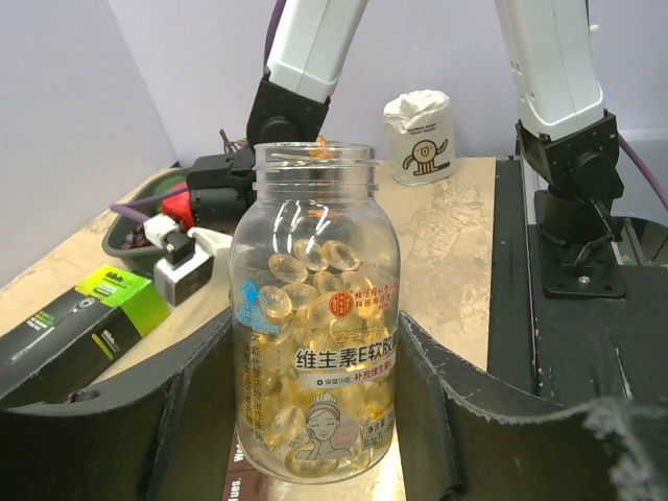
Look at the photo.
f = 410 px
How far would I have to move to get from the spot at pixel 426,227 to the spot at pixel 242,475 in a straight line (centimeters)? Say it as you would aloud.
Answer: thirty-seven centimetres
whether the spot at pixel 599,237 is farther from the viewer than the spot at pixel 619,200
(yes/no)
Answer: no
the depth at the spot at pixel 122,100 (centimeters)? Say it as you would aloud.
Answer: eighty centimetres
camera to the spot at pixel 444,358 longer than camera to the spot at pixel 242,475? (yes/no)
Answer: no
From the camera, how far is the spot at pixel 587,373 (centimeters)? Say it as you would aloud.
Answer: thirty-three centimetres
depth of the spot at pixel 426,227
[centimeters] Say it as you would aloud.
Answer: fifty-four centimetres
